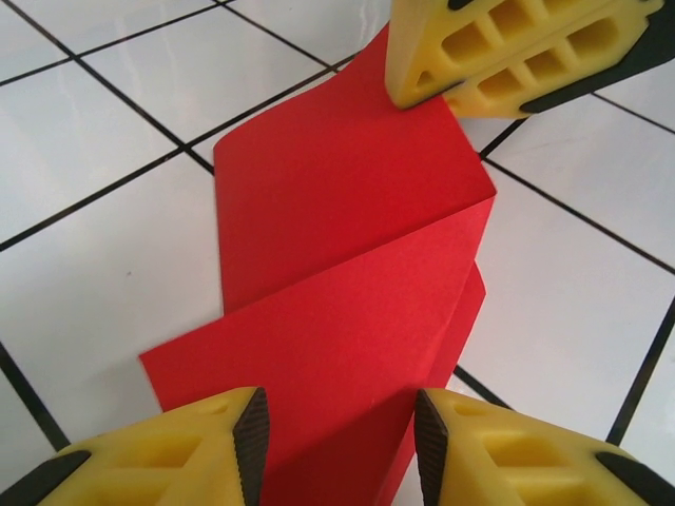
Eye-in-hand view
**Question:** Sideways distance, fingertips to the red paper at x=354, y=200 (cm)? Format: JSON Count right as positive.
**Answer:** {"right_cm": 0.4}

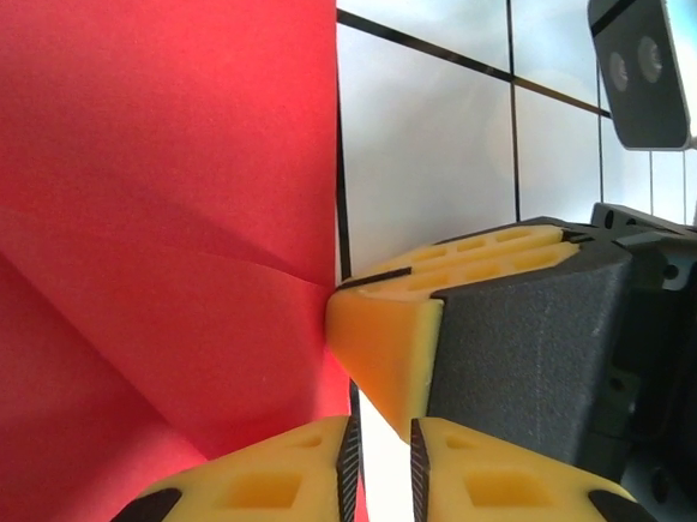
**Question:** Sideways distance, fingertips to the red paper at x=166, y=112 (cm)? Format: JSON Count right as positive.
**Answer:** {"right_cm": -4.6}

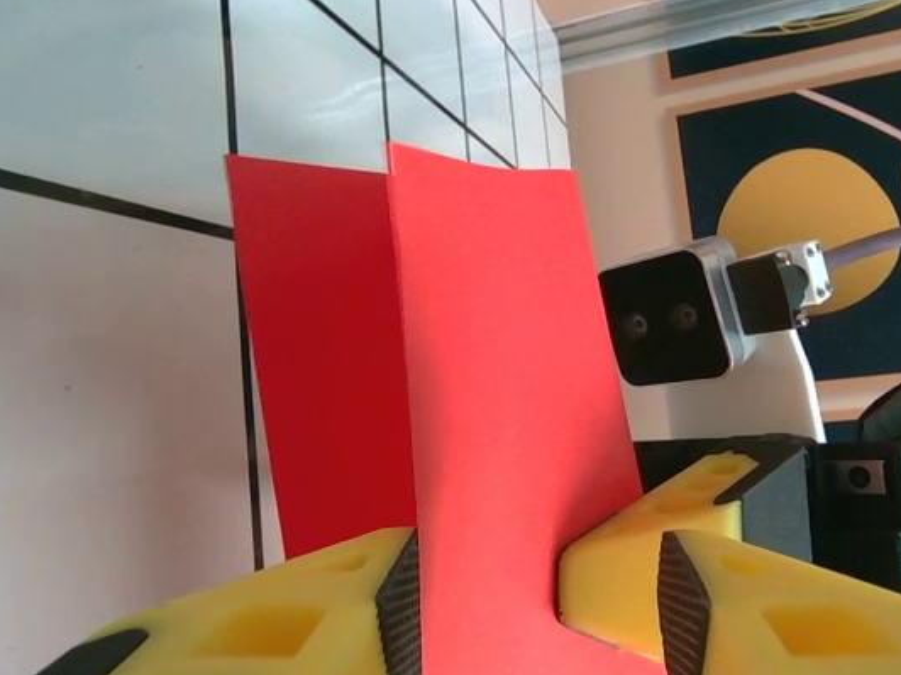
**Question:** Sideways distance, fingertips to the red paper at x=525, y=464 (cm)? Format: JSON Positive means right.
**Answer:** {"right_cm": -0.4}

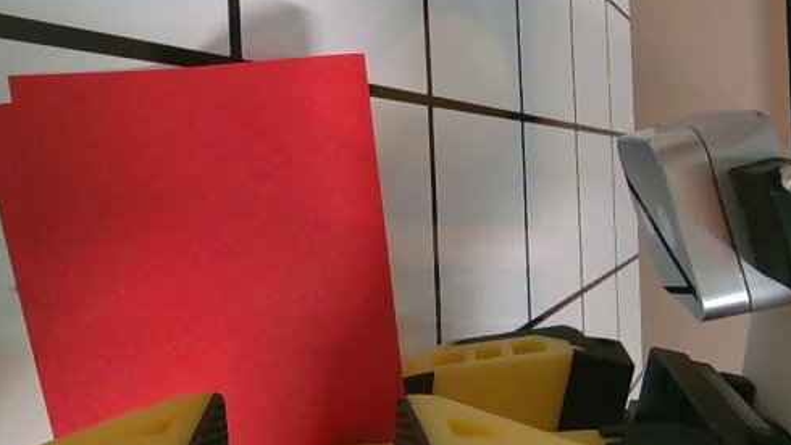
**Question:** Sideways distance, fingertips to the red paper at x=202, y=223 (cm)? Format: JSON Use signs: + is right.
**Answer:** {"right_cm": -2.2}

